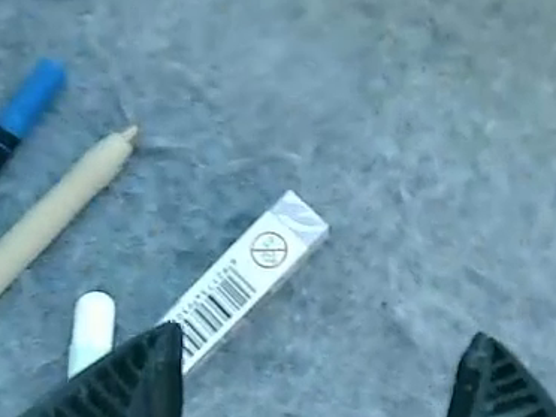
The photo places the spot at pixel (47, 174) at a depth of 20.2 centimetres.
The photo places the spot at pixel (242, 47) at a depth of 21.2 centimetres.
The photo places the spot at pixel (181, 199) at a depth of 20.1 centimetres.
